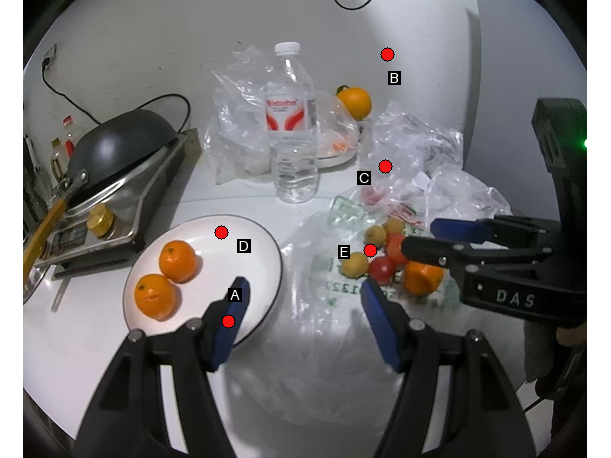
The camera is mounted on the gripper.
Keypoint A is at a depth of 0.083 m.
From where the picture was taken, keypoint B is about 0.450 m away.
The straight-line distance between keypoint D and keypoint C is 0.225 m.
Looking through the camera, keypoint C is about 0.264 m away.
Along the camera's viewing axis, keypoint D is 0.242 m out.
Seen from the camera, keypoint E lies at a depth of 0.236 m.
